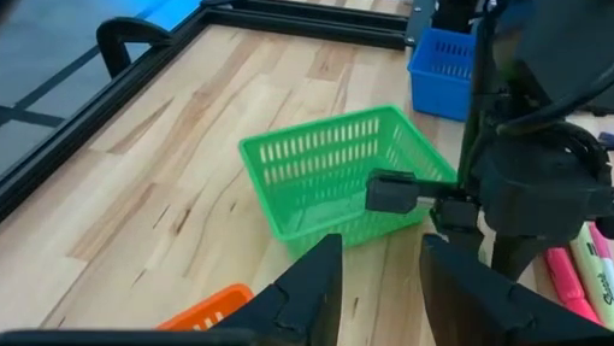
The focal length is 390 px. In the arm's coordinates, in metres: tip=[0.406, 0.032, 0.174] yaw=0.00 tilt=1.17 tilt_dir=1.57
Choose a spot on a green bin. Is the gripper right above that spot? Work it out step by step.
Green bin: at (312, 159)
Going straight down, the gripper lands: below the picture
Gap right in the picture ≈ -0.042 m
Gap up in the picture ≈ 0.193 m
Picture right, in the arm's axes = (cos(yaw), sin(yaw)) = (cos(0.00), sin(0.00)) = (1.000, 0.000)
Picture up, in the arm's axes = (-sin(yaw), cos(yaw)) = (0.000, 1.000)
Move = gap right · picture right + gap up · picture up = -0.042 · (1.000, 0.000) + 0.193 · (0.000, 1.000) = (-0.042, 0.193) m
Goal = tip + move = (0.406, 0.032) + (-0.042, 0.193) = (0.364, 0.225) m
Length of the move = √((-0.042)² + 0.193²) = 0.198 m
Lined up (within 0.02 m)? 0.198 ≥ 0.02, so no
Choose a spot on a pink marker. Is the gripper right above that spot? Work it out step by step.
Pink marker: at (564, 274)
Going straight down, the gripper lands: below the picture
Gap right in the picture ≈ 0.156 m
Gap up in the picture ≈ 0.106 m
Picture right, in the arm's axes = (cos(yaw), sin(yaw)) = (cos(0.00), sin(0.00)) = (1.000, 0.000)
Picture up, in the arm's axes = (-sin(yaw), cos(yaw)) = (0.000, 1.000)
Move = gap right · picture right + gap up · picture up = 0.156 · (1.000, 0.000) + 0.106 · (0.000, 1.000) = (0.156, 0.106) m
Goal = tip + move = (0.406, 0.032) + (0.156, 0.106) = (0.562, 0.138) m
Length of the move = √(0.156² + 0.106²) = 0.189 m
Lined up (within 0.02 m)? 0.189 ≥ 0.02, so no
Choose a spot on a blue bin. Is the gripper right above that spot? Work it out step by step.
Blue bin: at (443, 95)
Going straight down, the gripper lands: below the picture
Gap right in the picture ≈ 0.094 m
Gap up in the picture ≈ 0.315 m
Picture right, in the arm's axes = (cos(yaw), sin(yaw)) = (cos(0.00), sin(0.00)) = (1.000, 0.000)
Picture up, in the arm's axes = (-sin(yaw), cos(yaw)) = (0.000, 1.000)
Move = gap right · picture right + gap up · picture up = 0.094 · (1.000, 0.000) + 0.315 · (0.000, 1.000) = (0.094, 0.315) m
Goal = tip + move = (0.406, 0.032) + (0.094, 0.315) = (0.500, 0.347) m
Length of the move = √(0.094² + 0.315²) = 0.329 m
Lined up (within 0.02 m)? 0.329 ≥ 0.02, so no
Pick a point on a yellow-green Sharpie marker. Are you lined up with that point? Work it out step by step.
Yellow-green Sharpie marker: at (590, 267)
Going straight down, the gripper lands: below the picture
Gap right in the picture ≈ 0.179 m
Gap up in the picture ≈ 0.112 m
Picture right, in the arm's axes = (cos(yaw), sin(yaw)) = (cos(0.00), sin(0.00)) = (1.000, 0.000)
Picture up, in the arm's axes = (-sin(yaw), cos(yaw)) = (0.000, 1.000)
Move = gap right · picture right + gap up · picture up = 0.179 · (1.000, 0.000) + 0.112 · (0.000, 1.000) = (0.179, 0.112) m
Goal = tip + move = (0.406, 0.032) + (0.179, 0.112) = (0.585, 0.144) m
Length of the move = √(0.179² + 0.112²) = 0.211 m
Lined up (within 0.02 m)? 0.211 ≥ 0.02, so no
